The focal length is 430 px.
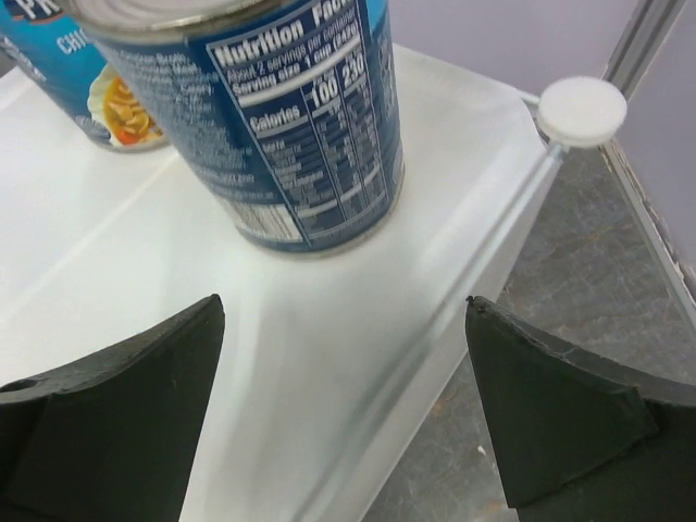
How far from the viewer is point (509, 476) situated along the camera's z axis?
0.111 meters

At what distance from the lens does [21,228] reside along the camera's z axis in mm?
212

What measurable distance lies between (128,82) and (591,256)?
504mm

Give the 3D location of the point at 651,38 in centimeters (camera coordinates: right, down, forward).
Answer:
(34.1, -25.1, 47.2)

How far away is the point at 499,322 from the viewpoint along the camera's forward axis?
118 mm

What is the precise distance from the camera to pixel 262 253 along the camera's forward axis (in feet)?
0.618

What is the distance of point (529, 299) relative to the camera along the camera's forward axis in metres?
0.471

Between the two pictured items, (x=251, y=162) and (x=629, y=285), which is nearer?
(x=251, y=162)

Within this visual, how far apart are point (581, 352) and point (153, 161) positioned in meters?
0.214

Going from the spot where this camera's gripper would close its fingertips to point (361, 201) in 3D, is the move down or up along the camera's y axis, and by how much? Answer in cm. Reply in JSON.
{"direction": "up", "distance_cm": 3.9}

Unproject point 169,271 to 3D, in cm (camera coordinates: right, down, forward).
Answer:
(-8.0, 0.4, 19.1)

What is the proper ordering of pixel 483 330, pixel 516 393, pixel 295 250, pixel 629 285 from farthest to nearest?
pixel 629 285 > pixel 295 250 > pixel 483 330 > pixel 516 393

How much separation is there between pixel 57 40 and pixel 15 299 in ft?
0.377

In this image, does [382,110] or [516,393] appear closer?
[516,393]

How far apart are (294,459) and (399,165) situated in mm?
118

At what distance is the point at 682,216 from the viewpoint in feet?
1.596

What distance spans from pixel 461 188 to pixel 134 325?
15.2 cm

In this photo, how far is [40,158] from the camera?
0.766ft

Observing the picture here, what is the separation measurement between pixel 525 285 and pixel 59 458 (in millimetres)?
481

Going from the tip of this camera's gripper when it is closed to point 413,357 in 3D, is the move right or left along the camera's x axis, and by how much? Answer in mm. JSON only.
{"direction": "right", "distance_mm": 26}

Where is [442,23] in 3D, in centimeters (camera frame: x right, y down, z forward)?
(10.4, -26.4, 46.6)

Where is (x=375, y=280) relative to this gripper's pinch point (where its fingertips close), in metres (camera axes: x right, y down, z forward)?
(0.013, -0.010, 0.022)

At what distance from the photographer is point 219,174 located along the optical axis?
0.438 ft

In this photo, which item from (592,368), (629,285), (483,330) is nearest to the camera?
(592,368)

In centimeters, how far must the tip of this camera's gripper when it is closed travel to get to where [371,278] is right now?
2.7

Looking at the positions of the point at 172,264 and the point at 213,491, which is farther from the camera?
the point at 172,264

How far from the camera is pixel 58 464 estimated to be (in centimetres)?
6.4
